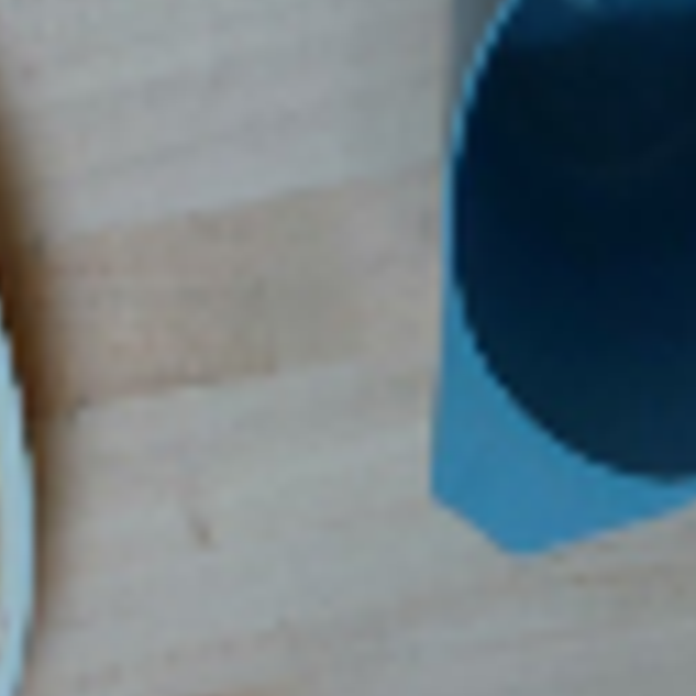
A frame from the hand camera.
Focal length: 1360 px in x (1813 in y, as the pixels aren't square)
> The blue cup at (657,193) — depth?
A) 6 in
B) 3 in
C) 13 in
C
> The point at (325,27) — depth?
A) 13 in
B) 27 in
A
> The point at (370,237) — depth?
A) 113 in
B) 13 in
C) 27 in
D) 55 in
B
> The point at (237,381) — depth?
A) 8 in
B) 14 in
B
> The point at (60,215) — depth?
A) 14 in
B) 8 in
A
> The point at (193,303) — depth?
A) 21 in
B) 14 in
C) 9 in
B
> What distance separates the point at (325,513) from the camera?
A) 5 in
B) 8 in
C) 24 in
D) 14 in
D
